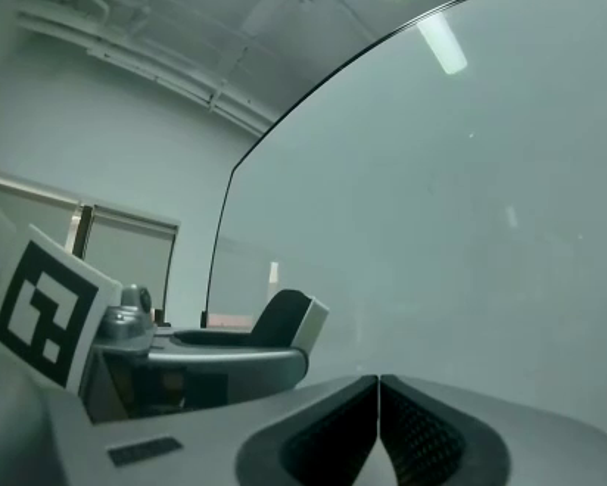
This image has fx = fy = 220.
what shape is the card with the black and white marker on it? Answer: roughly square
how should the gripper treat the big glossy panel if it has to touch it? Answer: gently, avoid scratching it
Does the point at column 355, row 227 lie farther from the camera than the whiteboard seen at column 532, row 231? (yes/no) Answer: yes
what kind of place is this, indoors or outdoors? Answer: indoors, in a room
depth of the point at column 305, row 90
(in inches) Digits only. Answer: 88.7
Which is at less depth: the spot seen at column 283, row 320 or the point at column 335, row 231? Answer: spot seen at column 283, row 320
I'm wondering how far the spot seen at column 283, row 320 is from the whiteboard seen at column 532, row 231. (in inches) Digits only. Answer: 8.0
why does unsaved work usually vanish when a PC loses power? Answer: It's held in RAM, which loses its contents without power.
